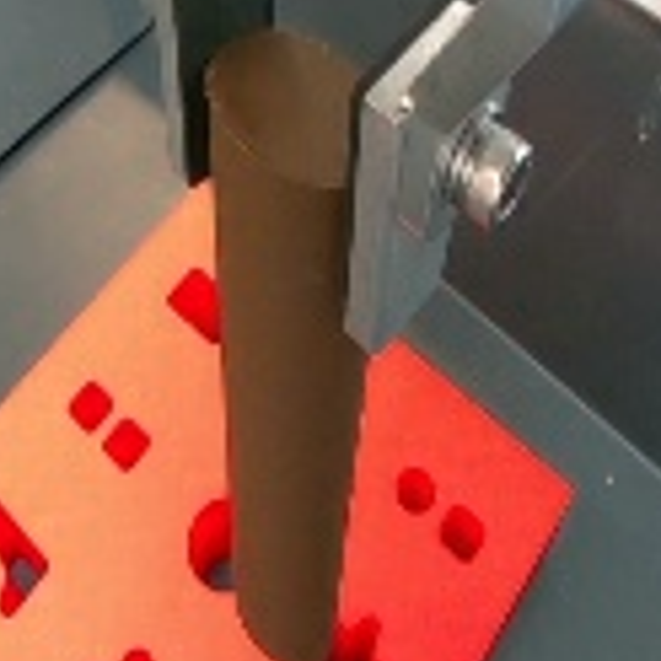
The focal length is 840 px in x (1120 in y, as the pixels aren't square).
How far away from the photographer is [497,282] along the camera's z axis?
18.81 inches

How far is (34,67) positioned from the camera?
535 millimetres

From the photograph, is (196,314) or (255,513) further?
(196,314)

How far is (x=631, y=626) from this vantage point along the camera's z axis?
1.355 feet

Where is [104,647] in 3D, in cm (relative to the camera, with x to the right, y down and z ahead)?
(-9.5, 10.0, 34.2)

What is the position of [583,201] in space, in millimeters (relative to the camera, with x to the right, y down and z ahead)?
(125, -48, 432)

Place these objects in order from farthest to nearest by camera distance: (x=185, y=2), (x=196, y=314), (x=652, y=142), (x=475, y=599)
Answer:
(x=196, y=314), (x=652, y=142), (x=475, y=599), (x=185, y=2)

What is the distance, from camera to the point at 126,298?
1.391 feet

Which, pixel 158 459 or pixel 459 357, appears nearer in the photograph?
pixel 158 459

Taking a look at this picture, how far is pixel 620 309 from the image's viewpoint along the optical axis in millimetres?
438

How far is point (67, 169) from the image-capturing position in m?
0.524

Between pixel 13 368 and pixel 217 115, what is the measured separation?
1.183ft

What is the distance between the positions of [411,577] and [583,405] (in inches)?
6.02

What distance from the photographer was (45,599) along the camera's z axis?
0.349 m

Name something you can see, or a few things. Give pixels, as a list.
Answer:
- red block (228, 588)

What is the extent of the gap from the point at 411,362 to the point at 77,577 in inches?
6.88

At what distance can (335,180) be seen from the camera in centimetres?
13.2

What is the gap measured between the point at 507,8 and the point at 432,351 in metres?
0.374
